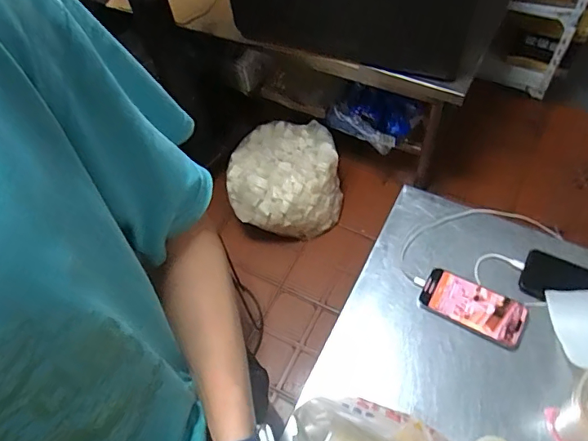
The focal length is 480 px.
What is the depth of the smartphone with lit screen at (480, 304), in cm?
69.5
